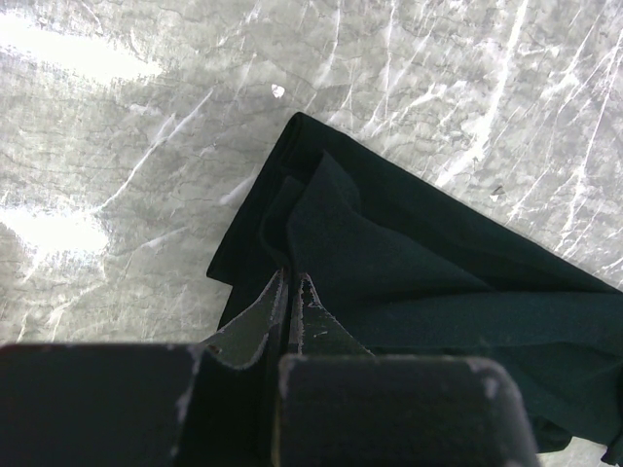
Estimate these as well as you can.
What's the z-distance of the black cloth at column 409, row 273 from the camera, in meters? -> roughly 0.256 m
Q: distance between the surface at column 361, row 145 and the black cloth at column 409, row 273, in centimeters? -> roughly 9.3 cm
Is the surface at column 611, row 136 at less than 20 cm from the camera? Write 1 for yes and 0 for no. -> 0
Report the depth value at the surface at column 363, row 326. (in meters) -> roughly 0.249 m
